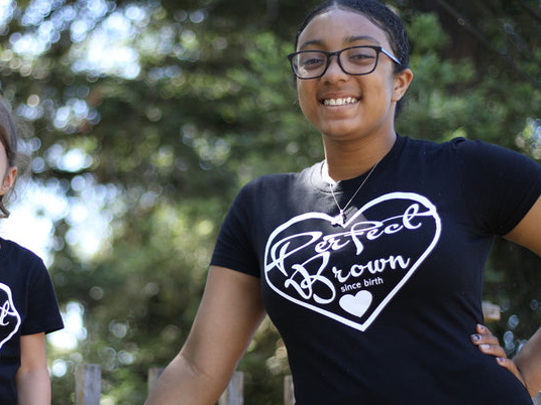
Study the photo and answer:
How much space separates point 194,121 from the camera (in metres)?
6.94

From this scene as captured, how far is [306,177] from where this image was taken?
2.01 m

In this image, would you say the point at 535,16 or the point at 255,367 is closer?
the point at 535,16

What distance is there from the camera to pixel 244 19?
22.0 feet

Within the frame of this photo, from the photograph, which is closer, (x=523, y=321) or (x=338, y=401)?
(x=338, y=401)

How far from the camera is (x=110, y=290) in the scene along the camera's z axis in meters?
6.68

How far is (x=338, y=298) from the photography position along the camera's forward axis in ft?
5.68

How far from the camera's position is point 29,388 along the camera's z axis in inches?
80.5

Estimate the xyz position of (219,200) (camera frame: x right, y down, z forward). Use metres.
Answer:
(-0.36, -0.01, 6.10)

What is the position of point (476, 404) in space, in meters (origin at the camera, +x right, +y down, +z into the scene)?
(0.38, 0.38, 1.64)

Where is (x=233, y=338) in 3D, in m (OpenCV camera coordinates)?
(-0.09, 0.32, 2.04)

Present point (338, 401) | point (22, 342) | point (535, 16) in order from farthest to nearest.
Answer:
point (535, 16), point (22, 342), point (338, 401)

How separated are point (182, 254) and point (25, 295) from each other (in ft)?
16.3

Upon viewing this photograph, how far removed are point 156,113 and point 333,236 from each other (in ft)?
17.1

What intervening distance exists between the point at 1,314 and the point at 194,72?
218 inches

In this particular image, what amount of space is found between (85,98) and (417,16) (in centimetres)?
255

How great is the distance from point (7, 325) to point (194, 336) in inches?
17.6

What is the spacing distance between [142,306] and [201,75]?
81.1 inches

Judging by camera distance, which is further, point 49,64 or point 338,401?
point 49,64

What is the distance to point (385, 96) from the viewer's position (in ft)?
6.35

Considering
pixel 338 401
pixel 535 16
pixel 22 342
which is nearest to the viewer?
pixel 338 401

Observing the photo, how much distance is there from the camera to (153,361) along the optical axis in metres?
6.60

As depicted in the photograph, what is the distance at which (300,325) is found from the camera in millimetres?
1785
